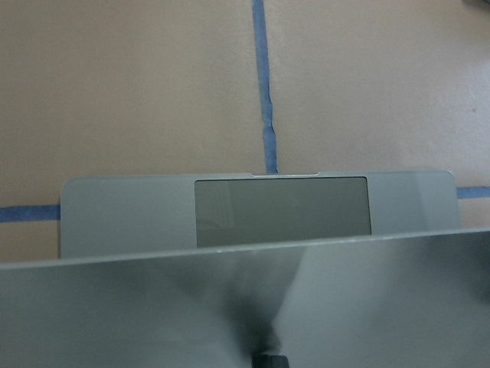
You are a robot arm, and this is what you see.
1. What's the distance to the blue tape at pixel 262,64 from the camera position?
282 mm
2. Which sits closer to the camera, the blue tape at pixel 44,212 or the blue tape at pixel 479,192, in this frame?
the blue tape at pixel 44,212
